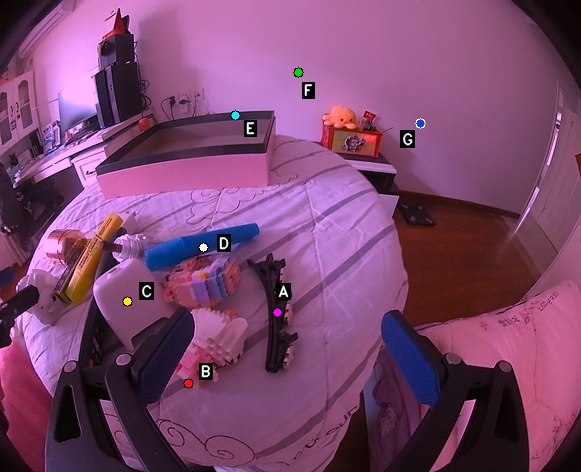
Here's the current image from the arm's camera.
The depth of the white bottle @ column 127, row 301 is 12 cm.
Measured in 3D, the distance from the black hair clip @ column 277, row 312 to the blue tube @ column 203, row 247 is 8 cm.
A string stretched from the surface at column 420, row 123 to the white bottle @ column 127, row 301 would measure 172 cm.
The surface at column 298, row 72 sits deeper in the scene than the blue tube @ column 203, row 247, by 84 cm.
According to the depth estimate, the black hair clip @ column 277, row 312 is 15 cm from the camera.
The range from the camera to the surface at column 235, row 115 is 41 cm.
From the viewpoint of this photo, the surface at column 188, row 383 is 11 cm away.
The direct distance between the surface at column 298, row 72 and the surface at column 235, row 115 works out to 95 cm.
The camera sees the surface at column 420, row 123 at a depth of 116 cm.
